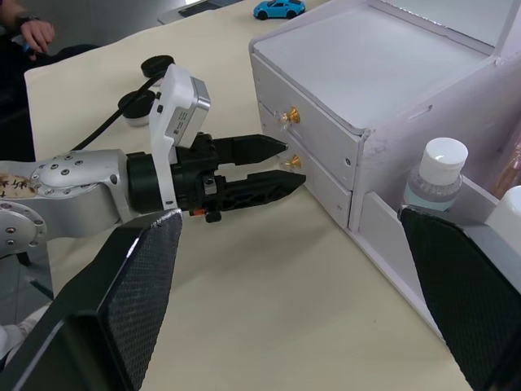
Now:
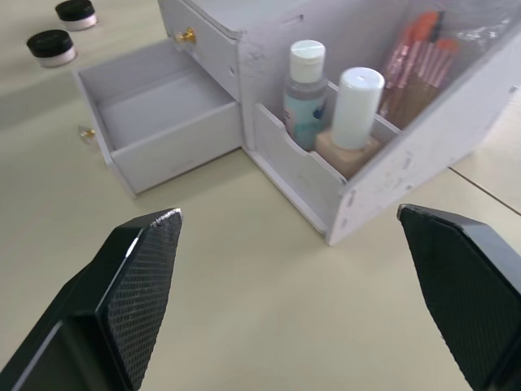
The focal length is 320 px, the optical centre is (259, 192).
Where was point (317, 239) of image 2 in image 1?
[442, 350]
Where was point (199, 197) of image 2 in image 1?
[299, 285]
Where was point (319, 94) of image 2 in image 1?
[452, 197]
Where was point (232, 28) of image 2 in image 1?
[357, 125]
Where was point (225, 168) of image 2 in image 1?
[323, 249]
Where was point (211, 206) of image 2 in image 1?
[313, 297]
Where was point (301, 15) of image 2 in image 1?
[430, 106]
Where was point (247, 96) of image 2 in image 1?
[362, 187]
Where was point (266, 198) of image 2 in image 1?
[373, 289]
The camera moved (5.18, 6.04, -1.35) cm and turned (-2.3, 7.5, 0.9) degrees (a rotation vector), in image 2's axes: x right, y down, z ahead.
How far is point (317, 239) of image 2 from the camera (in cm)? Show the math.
Match in image 1: (442, 350)
Lens distortion: small
With the camera's turn undone = (442, 350) rotated by (2.3, -7.5, -0.9) degrees = (389, 323)
Disparity in y = 323 − 239 = 84 px
Pixels from centre = 323 − 192 = 131 px
Depth = (focal length × move down − pixels from centre × move ahead) ÷ disparity = (320 × 6.04 − 131 × (-1.35)) ÷ 84 = (1932.8 − (-176.85)) ÷ 84 = 2109.65 ÷ 84 = 25.1 cm
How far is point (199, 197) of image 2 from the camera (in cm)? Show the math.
Match in image 1: (299, 285)
Lens distortion: small
With the camera's turn undone = (299, 285) rotated by (2.3, -7.5, -0.9) degrees = (258, 270)
Disparity in y = 270 − 197 = 73 px
Pixels from centre = 270 − 192 = 78 px
Depth = (focal length × move down − pixels from centre × move ahead) ÷ disparity = (320 × 6.04 − 78 × (-1.35)) ÷ 73 = (1932.8 − (-105.3)) ÷ 73 = 2038.1 ÷ 73 = 27.9 cm
